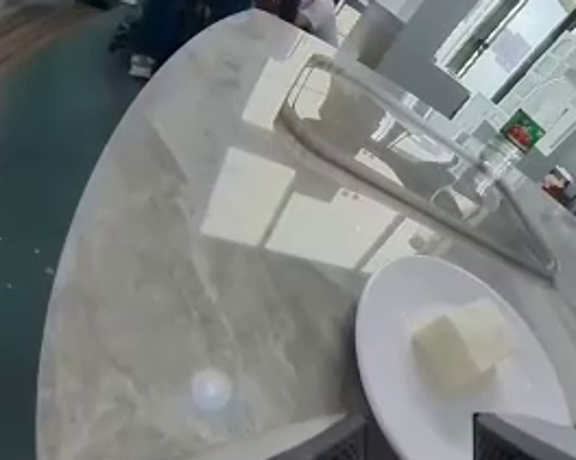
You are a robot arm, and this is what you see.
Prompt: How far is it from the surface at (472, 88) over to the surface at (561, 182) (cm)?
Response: 163.7 centimetres.

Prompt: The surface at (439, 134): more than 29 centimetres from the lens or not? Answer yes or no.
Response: Yes.

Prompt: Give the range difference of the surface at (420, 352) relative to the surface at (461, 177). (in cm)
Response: -23.3 centimetres.

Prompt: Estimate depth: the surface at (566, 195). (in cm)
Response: 298.5 centimetres.

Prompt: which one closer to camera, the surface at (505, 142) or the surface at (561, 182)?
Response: The surface at (505, 142).

